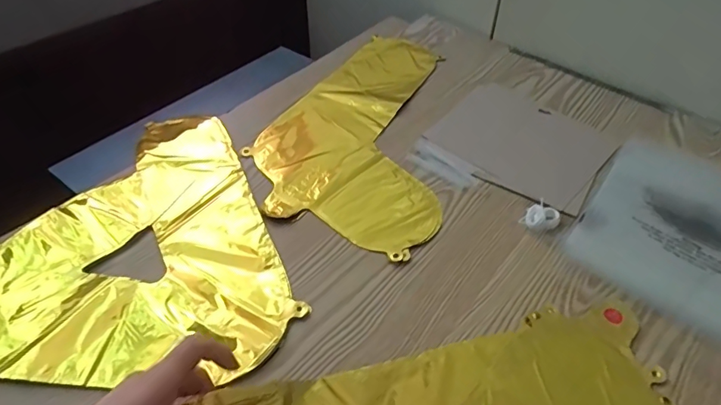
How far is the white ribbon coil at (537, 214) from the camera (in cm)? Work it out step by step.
Edge pixels: (526, 209), (556, 227)
True size ~ 3.6 cm
Apparent size = sqrt((556 - 526)**2 + (227 - 209)**2) = 35 px
Focal length ~ 480 px
Depth = focal length * true size / apparent size = 480 * 3.6 / 35 = 49.4 cm
